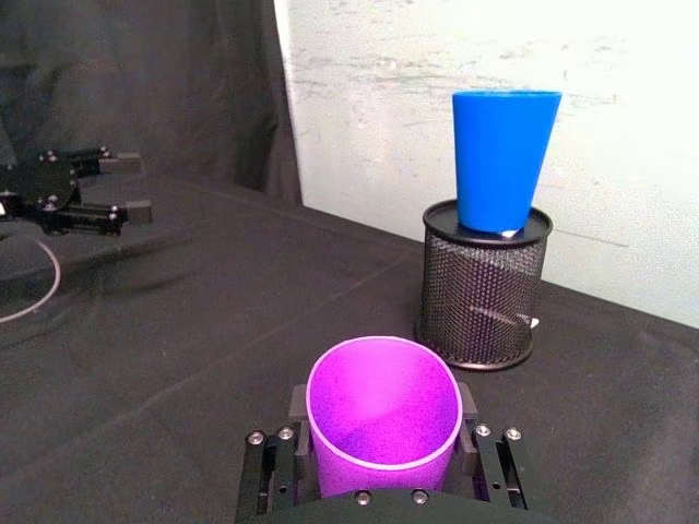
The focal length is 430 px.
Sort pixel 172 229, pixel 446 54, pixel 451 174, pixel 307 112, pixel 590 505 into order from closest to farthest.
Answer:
pixel 590 505 < pixel 172 229 < pixel 446 54 < pixel 451 174 < pixel 307 112

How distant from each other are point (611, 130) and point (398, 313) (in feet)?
1.392

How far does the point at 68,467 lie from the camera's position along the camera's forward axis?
0.768 ft

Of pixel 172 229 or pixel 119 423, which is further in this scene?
pixel 172 229

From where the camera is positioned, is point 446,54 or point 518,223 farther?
point 446,54

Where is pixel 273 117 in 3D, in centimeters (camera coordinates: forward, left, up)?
(100.3, 17.6, 34.0)

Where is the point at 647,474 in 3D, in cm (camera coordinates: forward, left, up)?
(22.2, -15.5, -11.0)

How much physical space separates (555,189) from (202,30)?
70.9cm

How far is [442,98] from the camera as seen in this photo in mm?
731

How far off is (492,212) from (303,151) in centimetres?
85.1

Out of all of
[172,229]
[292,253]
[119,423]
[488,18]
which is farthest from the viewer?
[488,18]

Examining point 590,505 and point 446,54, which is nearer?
point 590,505

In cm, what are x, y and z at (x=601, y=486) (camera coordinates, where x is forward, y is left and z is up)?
(21.6, -12.8, -11.3)

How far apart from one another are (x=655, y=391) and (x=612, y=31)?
0.467 m

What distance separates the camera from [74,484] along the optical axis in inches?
8.85

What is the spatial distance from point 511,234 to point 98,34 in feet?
2.578

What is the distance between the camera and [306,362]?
1.022ft

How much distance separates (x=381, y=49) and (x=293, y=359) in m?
0.670

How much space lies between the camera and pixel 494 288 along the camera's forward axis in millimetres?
272

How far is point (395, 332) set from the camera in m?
0.344

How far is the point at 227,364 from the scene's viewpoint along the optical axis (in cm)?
31.2

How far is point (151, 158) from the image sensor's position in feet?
2.749

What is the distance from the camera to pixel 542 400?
271 millimetres
